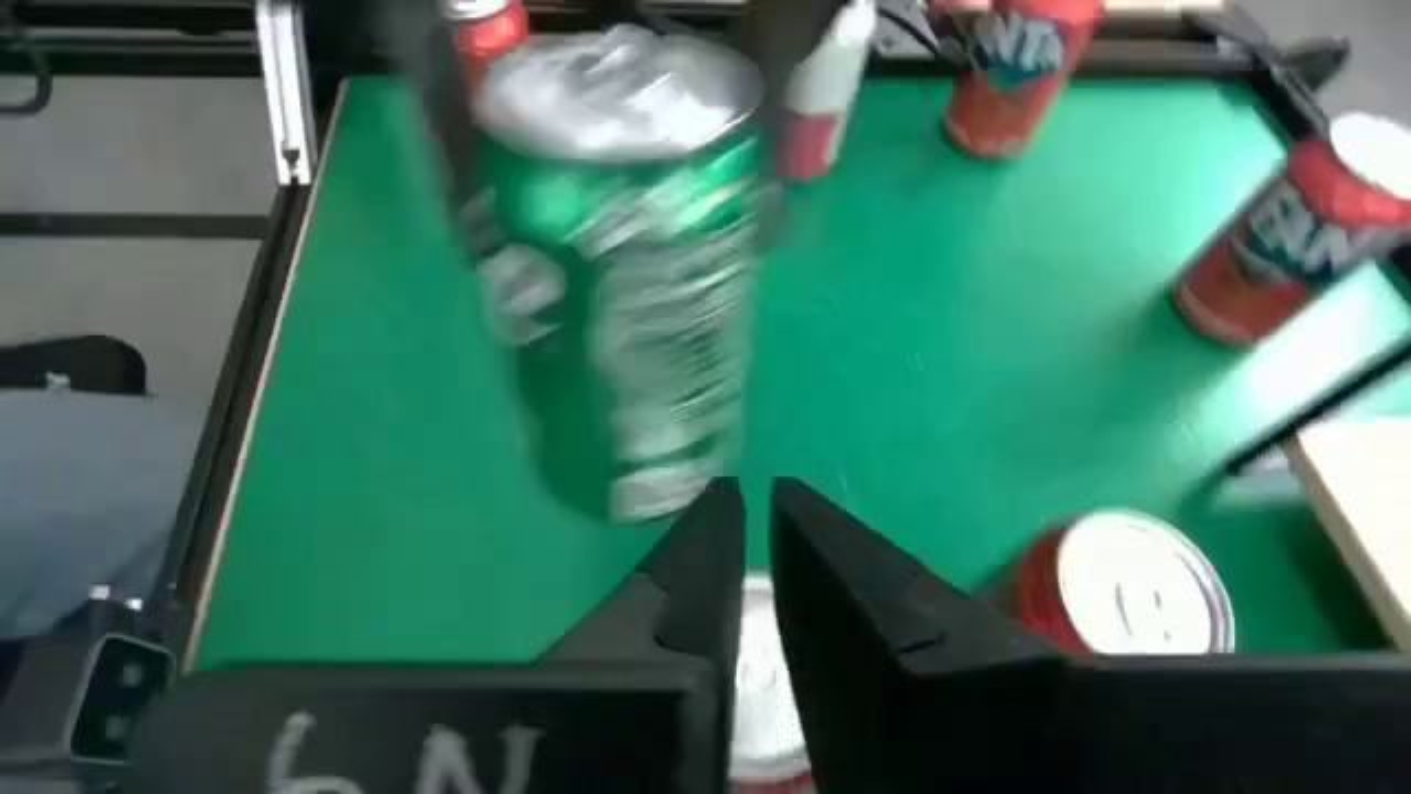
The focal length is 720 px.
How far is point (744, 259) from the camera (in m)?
0.167
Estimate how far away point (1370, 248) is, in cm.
35.8
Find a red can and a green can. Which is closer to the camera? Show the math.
Red can: at (1326, 219), depth ≈ 35.4 cm
Green can: at (614, 206), depth ≈ 14.4 cm
Compare the depths: 14.4 < 35.4
Closer to the camera: green can
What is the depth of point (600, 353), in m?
0.170
